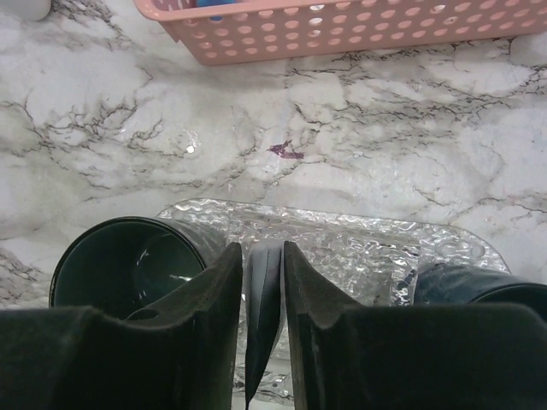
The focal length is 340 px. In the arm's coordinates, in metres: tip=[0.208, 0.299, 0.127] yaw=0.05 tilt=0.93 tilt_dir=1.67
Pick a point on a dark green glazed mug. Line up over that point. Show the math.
Dark green glazed mug: pixel (124, 264)
Spot straight below the gripper: (263, 251)
Offset right in the image ≈ -0.109 m
Offset up in the image ≈ -0.014 m
Image right, in the arm's axes = (cos(yaw), sin(yaw)) = (cos(0.05), sin(0.05)) = (0.999, 0.050)
Image up, in the arm's axes = (-sin(yaw), cos(yaw)) = (-0.050, 0.999)
Move = offset right × image right + offset up × image up = -0.109 × (0.999, 0.050) + (-0.014) × (-0.050, 0.999) = (-0.108, -0.019) m
New position = tip + move = (0.208, 0.299) + (-0.108, -0.019) = (0.100, 0.280) m
Length of the move = √((-0.108)² + (-0.019)²) = 0.110 m
Lined up before moving (within 0.02 m)? 0.110 ≥ 0.02, so no
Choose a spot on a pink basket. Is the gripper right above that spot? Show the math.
Pink basket: pixel (259, 30)
Spot straight below the gripper: (263, 251)
Offset right in the image ≈ -0.006 m
Offset up in the image ≈ 0.134 m
Image right, in the arm's axes = (cos(yaw), sin(yaw)) = (cos(0.05), sin(0.05)) = (0.999, 0.050)
Image up, in the arm's axes = (-sin(yaw), cos(yaw)) = (-0.050, 0.999)
Move = offset right × image right + offset up × image up = -0.006 × (0.999, 0.050) + 0.134 × (-0.050, 0.999) = (-0.013, 0.134) m
New position = tip + move = (0.208, 0.299) + (-0.013, 0.134) = (0.195, 0.433) m
Length of the move = √((-0.013)² + 0.134²) = 0.135 m
Lined up (within 0.02 m)? 0.135 ≥ 0.02, so no
